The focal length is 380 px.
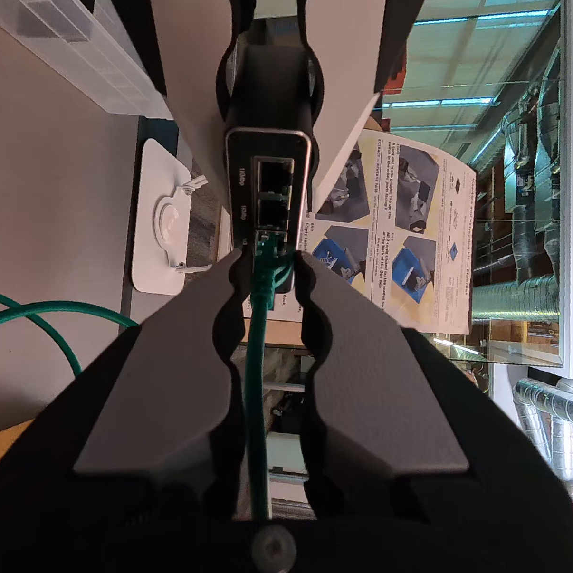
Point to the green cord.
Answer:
[257,396]

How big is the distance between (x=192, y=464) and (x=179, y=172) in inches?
25.30

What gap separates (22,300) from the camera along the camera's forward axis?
0.357m

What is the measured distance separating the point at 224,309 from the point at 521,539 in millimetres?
75

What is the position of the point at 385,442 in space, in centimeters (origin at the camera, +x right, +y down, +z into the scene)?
(1.7, 2.8, 6.9)

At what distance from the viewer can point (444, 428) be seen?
2.82 inches

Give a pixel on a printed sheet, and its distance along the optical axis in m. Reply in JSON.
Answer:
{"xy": [391, 223], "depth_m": 0.556}

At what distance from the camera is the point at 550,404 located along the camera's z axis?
9.351ft

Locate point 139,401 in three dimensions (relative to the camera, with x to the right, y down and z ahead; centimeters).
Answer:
(-3.0, 2.3, 7.6)

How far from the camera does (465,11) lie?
3.750 m

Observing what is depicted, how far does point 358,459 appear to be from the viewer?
0.220 ft

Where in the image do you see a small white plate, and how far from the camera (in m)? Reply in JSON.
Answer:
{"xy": [159, 223], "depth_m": 0.582}

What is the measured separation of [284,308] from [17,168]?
1.083ft

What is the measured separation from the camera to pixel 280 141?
0.119m

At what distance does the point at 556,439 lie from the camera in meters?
3.047

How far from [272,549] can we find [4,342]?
383 mm

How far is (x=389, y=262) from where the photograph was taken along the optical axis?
55.2 cm

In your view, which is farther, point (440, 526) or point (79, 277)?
point (79, 277)
